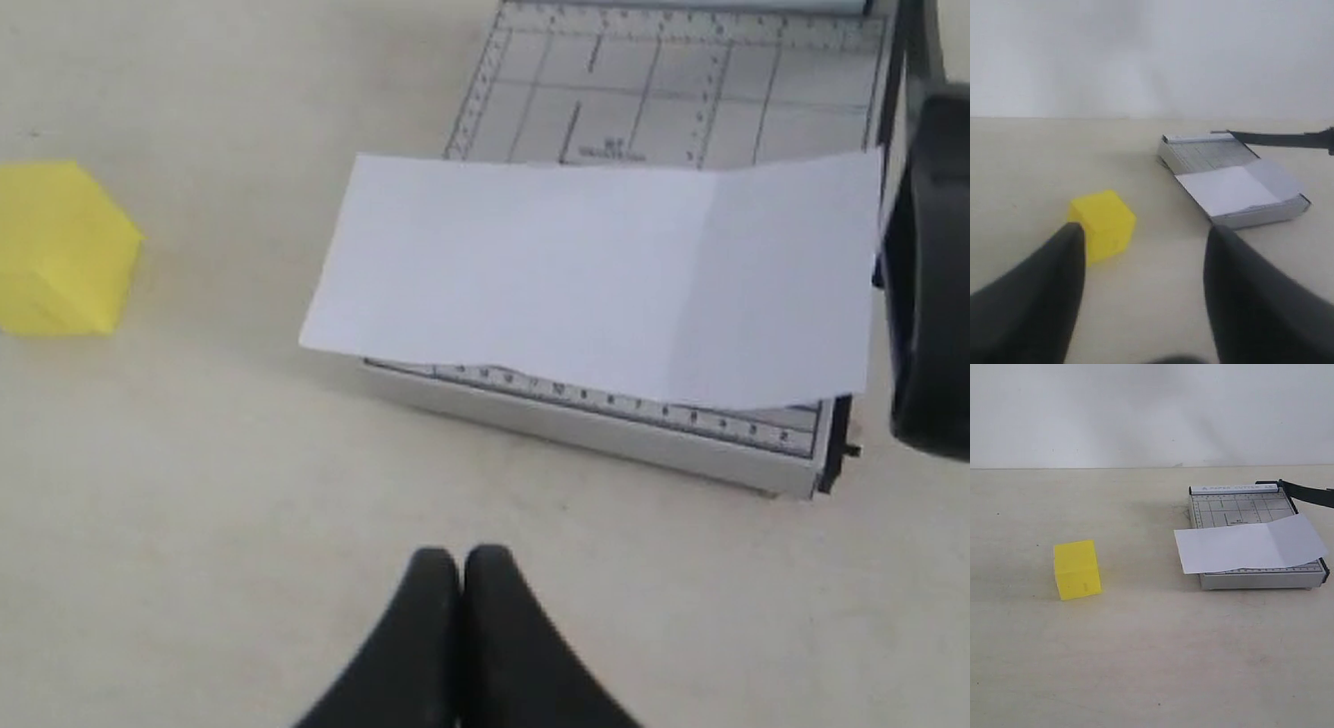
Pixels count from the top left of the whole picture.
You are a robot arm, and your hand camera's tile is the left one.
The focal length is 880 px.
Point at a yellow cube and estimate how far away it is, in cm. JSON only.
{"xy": [39, 246], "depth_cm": 39.6}
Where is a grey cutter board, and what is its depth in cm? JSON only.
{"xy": [684, 73], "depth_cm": 38.6}
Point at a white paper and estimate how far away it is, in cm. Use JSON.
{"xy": [613, 277], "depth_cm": 34.9}
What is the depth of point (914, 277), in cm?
15.4
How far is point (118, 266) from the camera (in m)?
0.445
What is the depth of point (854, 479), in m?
0.332
